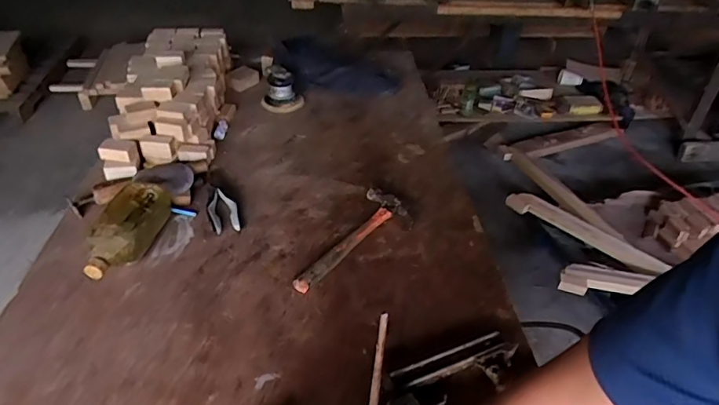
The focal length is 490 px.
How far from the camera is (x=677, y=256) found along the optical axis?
5.565 ft

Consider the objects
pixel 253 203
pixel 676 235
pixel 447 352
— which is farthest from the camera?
pixel 676 235

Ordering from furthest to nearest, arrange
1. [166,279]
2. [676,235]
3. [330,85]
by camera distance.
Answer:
[676,235]
[330,85]
[166,279]

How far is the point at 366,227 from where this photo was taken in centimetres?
92.3

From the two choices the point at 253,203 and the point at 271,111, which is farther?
the point at 271,111

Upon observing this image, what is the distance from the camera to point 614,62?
2.484 meters

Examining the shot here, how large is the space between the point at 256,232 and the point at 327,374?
0.339 m

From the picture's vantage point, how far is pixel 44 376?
680mm

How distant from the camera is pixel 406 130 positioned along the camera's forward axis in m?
1.242

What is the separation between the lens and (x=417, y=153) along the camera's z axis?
115.1 cm

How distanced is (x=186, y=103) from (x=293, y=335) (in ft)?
1.996

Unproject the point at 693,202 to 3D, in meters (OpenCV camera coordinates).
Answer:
(1.262, -0.001, 1.847)

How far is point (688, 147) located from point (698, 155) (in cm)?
6.2

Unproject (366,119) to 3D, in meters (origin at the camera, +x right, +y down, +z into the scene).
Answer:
(0.019, -0.216, 1.274)

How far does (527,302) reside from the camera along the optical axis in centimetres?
173.7

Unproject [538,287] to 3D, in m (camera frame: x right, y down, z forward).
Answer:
(0.650, 0.310, 1.780)

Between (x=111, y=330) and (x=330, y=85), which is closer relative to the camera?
(x=111, y=330)

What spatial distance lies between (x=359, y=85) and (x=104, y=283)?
2.999 ft

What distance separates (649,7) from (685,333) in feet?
7.054

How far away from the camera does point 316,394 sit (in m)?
0.673

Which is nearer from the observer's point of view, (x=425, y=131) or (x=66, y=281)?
(x=66, y=281)

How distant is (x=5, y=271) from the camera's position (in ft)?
5.564

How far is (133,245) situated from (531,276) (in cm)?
143.2
